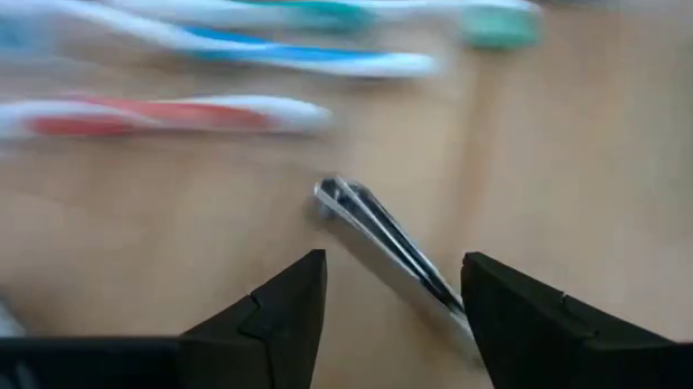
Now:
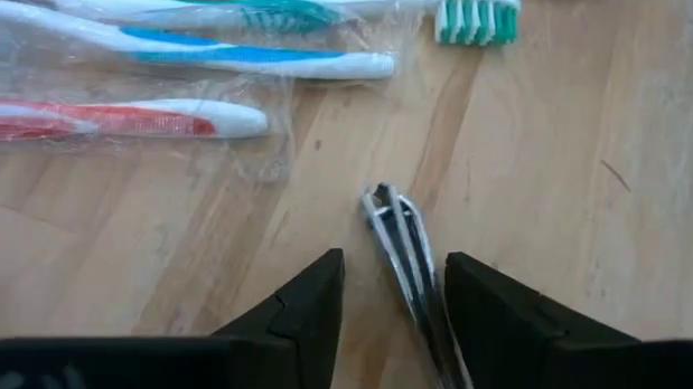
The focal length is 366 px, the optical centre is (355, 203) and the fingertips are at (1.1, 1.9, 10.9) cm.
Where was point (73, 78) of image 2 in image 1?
[139, 77]
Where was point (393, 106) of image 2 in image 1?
[433, 103]
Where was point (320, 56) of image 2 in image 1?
[370, 56]
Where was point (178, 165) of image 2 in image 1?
[242, 159]
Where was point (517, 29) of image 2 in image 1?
[534, 33]
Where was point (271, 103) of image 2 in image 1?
[324, 99]
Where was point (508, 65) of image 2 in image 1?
[529, 67]
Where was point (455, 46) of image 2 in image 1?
[484, 48]
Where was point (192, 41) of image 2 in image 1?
[250, 42]
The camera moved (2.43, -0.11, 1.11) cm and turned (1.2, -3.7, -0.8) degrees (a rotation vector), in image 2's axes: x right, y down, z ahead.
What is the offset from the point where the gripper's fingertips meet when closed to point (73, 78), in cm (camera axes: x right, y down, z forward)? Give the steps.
Match in image 1: (139, 77)
Lens distortion: small
Corrected for the turn = (139, 77) rotated by (-1.2, 3.7, 0.8) degrees = (173, 87)
Shift in x = 173 - 73 = 100 px
Pixels from centre = 173 - 355 = -182 px
Depth = (focal length * move right - pixels from centre * move ahead) / shift = (366 * 2.43 - (-182) * 1.11) / 100 = (889.38 - (-202.02)) / 100 = 1091.4 / 100 = 10.9 cm
Right of the camera = (x - centre x) * depth / focal length = (73 - 355) * 10.9 / 366 = -8.4 cm
Down from the camera = (y - centre y) * depth / focal length = (78 - 203) * 10.9 / 366 = -3.7 cm
Offset = (right, down, depth) - fingertips = (-8.4, -3.7, 10.9) - (1.1, 1.9, 10.9) = (-9.5, -5.6, 0.0) cm
Is that point where the fingertips would close? no
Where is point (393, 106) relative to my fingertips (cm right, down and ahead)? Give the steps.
Match in image 1: (433, 103)
Lens distortion: small
Corrected for the turn = (433, 103) rotated by (-1.2, 3.7, 0.8) degrees = (459, 111)
Shift in x = 459 - 393 = 66 px
Pixels from centre = 459 - 355 = 104 px
Depth = (focal length * move right - pixels from centre * move ahead) / shift = (366 * 2.43 - 104 * 1.11) / 66 = (889.38 - 115.44) / 66 = 773.94 / 66 = 11.7 cm
Right of the camera = (x - centre x) * depth / focal length = (393 - 355) * 11.7 / 366 = 1.2 cm
Down from the camera = (y - centre y) * depth / focal length = (106 - 203) * 11.7 / 366 = -3.1 cm
Offset = (right, down, depth) - fingertips = (1.2, -3.1, 11.7) - (1.1, 1.9, 10.9) = (0.1, -5.0, 0.8) cm
Is that point where the fingertips would close? no
